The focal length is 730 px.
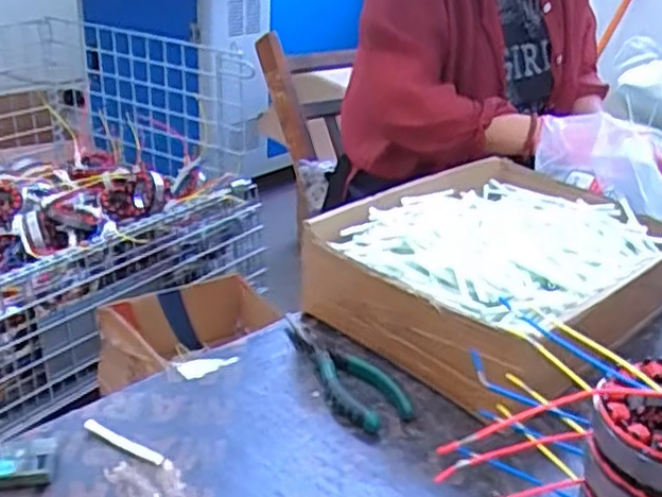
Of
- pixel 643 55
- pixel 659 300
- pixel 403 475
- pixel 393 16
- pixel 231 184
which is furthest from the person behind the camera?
pixel 643 55

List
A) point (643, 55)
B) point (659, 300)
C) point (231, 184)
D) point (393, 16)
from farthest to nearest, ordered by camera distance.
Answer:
point (643, 55) → point (231, 184) → point (393, 16) → point (659, 300)

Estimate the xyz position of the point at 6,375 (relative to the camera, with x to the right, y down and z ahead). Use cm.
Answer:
(-50.0, 19.6, 116.4)

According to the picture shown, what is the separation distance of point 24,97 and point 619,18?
1.569 m

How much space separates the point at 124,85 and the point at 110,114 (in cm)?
11.9

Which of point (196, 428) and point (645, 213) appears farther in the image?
point (645, 213)

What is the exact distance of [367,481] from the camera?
501 mm

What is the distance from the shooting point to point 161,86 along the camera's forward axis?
154.1cm

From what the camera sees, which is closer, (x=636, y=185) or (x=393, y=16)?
(x=636, y=185)

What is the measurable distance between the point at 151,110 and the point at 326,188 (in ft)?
1.832

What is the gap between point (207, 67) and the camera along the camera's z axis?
1.465m

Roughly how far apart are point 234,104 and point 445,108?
0.605m

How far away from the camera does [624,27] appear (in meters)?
1.929

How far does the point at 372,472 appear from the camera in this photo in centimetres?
51.1

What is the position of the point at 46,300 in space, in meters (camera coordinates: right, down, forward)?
(-0.445, 0.081, 1.174)

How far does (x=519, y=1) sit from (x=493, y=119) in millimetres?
199

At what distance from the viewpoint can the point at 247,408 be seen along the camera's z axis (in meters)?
0.561

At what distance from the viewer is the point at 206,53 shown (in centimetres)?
146.8

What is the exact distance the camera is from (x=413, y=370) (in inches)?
23.81

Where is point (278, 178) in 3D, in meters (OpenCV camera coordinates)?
(-0.169, -0.225, 2.390)

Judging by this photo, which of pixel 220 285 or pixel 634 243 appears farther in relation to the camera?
pixel 220 285

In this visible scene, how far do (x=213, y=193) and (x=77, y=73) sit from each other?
2.303 ft

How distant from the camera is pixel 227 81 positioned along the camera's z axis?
1440mm
